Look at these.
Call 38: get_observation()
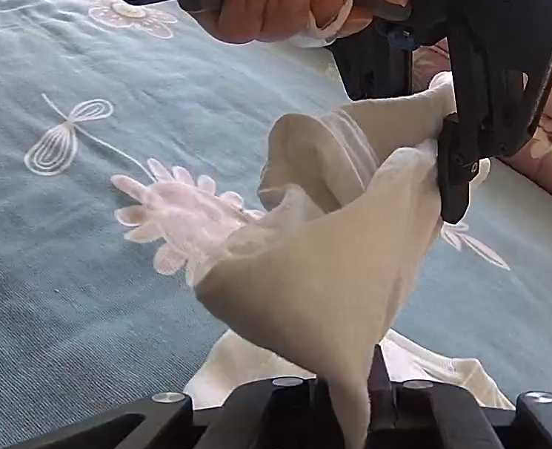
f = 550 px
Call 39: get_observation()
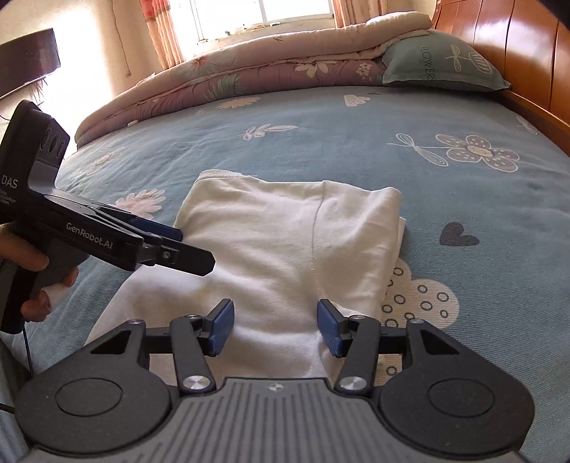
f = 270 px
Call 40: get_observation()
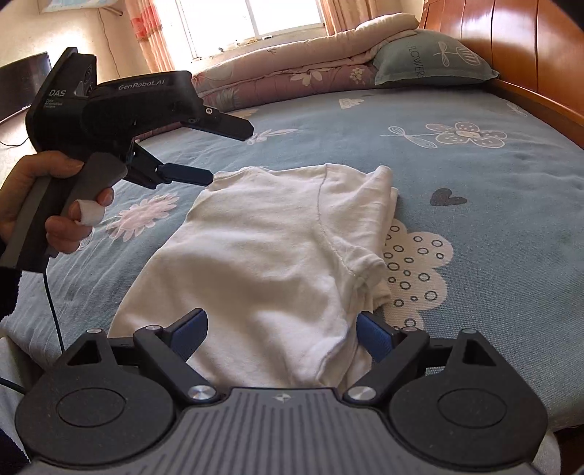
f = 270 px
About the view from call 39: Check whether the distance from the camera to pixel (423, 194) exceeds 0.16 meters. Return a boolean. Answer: true
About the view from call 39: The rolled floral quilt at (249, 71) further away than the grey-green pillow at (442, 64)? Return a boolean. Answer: true
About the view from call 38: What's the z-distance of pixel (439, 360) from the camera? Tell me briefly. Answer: Pixel (439, 360) lies at roughly 0.370 meters from the camera.
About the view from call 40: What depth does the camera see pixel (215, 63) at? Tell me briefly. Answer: Pixel (215, 63) appears at a camera distance of 2.150 meters.
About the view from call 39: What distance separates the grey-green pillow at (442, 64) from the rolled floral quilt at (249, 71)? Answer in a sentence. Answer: The vector from the grey-green pillow at (442, 64) to the rolled floral quilt at (249, 71) has a length of 0.681 meters.
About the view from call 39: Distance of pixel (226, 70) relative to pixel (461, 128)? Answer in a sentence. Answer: The actual distance between pixel (461, 128) and pixel (226, 70) is close to 0.849 meters.
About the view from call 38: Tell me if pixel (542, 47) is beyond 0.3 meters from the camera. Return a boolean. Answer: false
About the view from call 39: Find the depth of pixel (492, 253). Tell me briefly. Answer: Measured from the camera, pixel (492, 253) is 0.183 meters away.
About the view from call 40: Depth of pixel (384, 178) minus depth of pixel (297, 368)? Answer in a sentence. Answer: How much farther pixel (384, 178) is than pixel (297, 368) from the camera: 0.103 meters.
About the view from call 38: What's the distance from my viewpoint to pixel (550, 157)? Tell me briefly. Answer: From the lens, pixel (550, 157) is about 0.952 meters away.
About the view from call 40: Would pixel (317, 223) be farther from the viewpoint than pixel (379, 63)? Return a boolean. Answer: false
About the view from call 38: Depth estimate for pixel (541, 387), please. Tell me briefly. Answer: Pixel (541, 387) is at a depth of 0.397 meters.
